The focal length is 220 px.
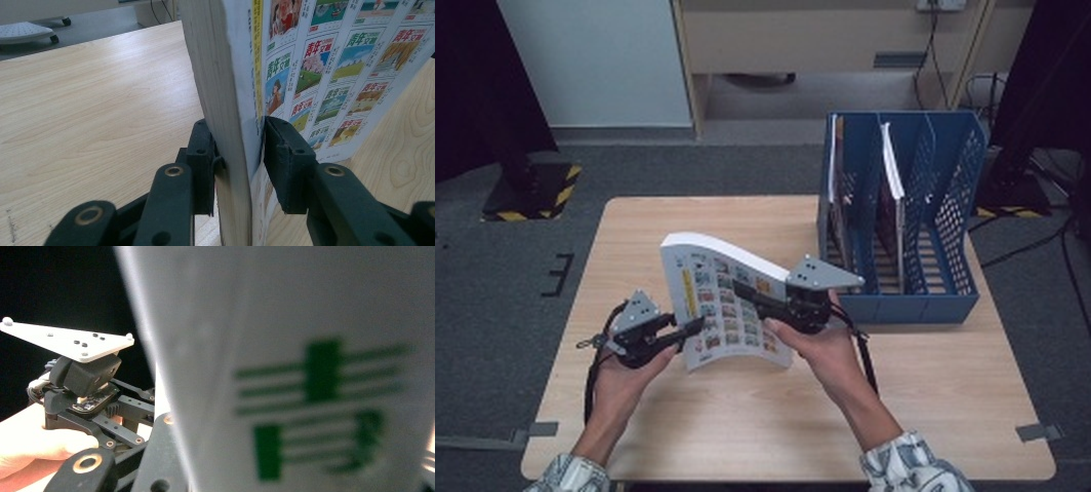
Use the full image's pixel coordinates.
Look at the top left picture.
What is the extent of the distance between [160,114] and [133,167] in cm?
7.7

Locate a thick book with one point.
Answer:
(225, 77)

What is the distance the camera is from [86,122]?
24.2 cm

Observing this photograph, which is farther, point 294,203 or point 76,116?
point 76,116

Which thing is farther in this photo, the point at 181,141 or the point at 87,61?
the point at 87,61

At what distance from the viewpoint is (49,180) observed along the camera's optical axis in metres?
0.189

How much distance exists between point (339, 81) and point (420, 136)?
20.5 cm

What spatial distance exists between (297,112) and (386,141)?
0.181 meters

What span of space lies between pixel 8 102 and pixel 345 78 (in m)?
0.346

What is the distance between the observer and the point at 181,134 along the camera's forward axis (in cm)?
24.0

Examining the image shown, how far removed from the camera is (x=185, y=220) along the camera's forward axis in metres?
0.051

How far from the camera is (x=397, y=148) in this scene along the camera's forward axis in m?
0.249

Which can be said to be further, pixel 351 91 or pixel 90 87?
pixel 90 87

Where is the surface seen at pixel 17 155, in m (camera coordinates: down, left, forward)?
(0.030, 0.187, 0.205)

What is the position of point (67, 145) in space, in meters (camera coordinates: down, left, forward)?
(0.022, 0.148, 0.217)

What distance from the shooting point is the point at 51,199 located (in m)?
0.177

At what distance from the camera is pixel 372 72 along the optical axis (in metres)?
0.157

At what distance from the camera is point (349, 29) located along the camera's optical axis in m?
0.112
